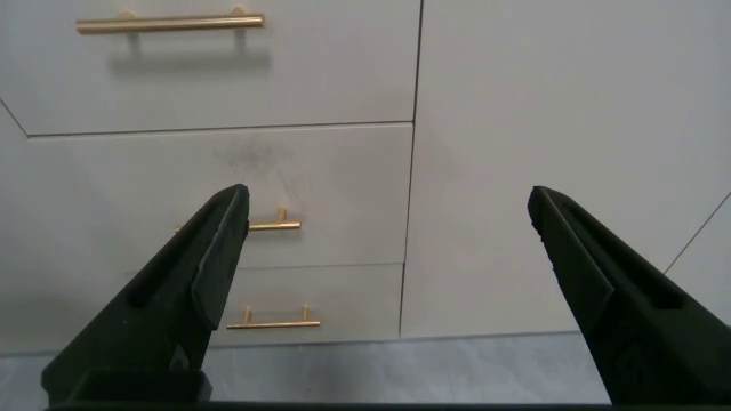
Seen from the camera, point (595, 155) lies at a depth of 16 inches.
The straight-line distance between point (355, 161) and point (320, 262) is 7 inches.
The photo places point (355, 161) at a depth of 16 inches.
